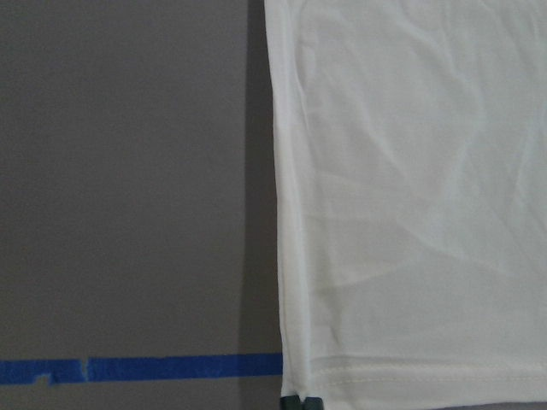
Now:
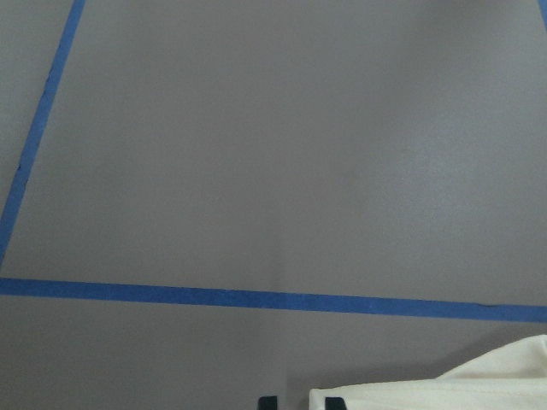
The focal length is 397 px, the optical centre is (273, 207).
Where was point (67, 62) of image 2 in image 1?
out of view
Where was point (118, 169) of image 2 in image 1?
out of view
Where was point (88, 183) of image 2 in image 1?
out of view
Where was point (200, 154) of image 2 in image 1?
out of view
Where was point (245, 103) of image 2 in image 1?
out of view
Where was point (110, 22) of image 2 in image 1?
out of view
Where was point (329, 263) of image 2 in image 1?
out of view
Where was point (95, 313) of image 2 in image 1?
out of view
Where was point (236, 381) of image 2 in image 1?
out of view
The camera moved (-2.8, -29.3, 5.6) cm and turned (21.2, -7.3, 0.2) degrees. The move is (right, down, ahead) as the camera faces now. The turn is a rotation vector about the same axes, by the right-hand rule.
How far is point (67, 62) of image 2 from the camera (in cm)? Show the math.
Same point in image 1: out of view, so can't triangulate
Estimated depth ≈ 30.7 cm
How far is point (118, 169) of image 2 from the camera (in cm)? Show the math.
Same point in image 1: out of view, so can't triangulate
Estimated depth ≈ 27.3 cm
